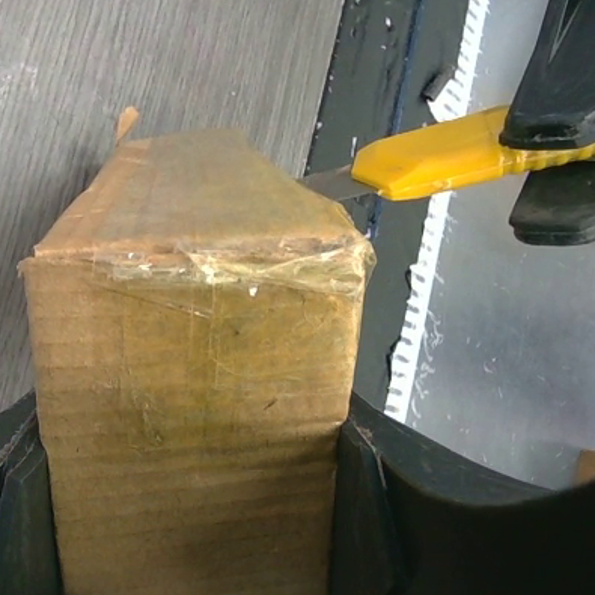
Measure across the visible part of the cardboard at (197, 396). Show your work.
Actual size ≈ 4.9 cm
Endpoints: (38, 396), (348, 396)
Apparent size = 348 - 38 = 310 px
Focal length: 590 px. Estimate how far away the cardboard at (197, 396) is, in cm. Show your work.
Depth = focal length * actual size / apparent size = 590 * 4.9 / 310 = 9.3 cm
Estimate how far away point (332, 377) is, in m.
0.10
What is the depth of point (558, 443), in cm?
49.7
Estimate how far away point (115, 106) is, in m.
0.27
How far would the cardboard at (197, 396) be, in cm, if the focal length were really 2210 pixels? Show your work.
Depth = focal length * actual size / apparent size = 2210 * 4.9 / 310 = 34.9 cm
